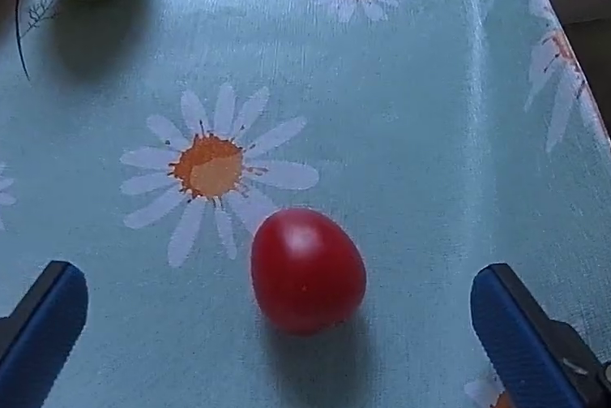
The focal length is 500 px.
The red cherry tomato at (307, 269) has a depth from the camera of 5 inches.
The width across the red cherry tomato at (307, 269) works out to 1 inch.
